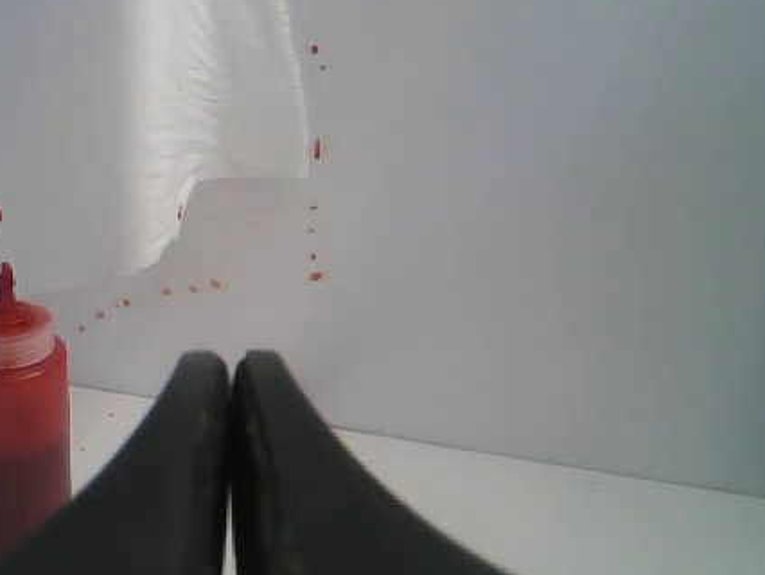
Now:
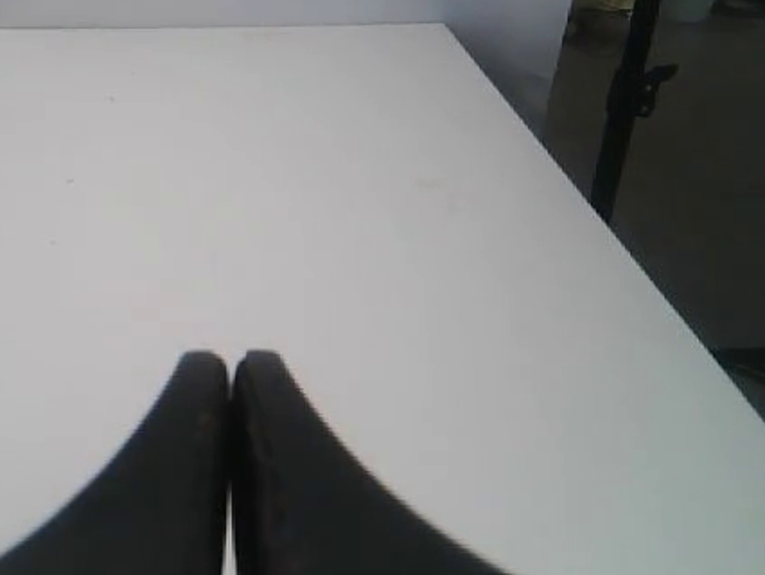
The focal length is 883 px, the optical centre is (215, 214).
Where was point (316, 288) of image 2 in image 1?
out of view
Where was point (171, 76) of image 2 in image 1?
[485, 528]
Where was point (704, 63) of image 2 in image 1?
out of view
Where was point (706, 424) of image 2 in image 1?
out of view
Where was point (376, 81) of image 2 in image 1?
out of view
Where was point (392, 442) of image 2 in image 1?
out of view
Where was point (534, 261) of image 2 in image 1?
out of view
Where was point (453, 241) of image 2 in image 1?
out of view
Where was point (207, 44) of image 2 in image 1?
[525, 486]
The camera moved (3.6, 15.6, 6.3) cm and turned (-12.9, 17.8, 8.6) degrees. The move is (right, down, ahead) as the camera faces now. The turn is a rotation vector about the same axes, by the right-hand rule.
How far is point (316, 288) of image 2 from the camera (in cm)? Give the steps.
In image 1: out of view, so can't triangulate
Depth by eye ≈ 43.4 cm
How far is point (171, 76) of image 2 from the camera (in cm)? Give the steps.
In image 1: (485, 528)
Lens distortion: small
Corrected for the turn = (485, 528) rotated by (12.9, -17.8, -8.6) degrees = (222, 288)
Shift in y = 288 - 76 = 212 px
Pixels from centre = 288 - 214 = 74 px
Depth = (focal length * move down - pixels from centre * move ahead) / shift = (883 * 15.6 - 74 * 6.3) / 212 = (13774.8 - 466.2) / 212 = 13308.6 / 212 = 62.8 cm
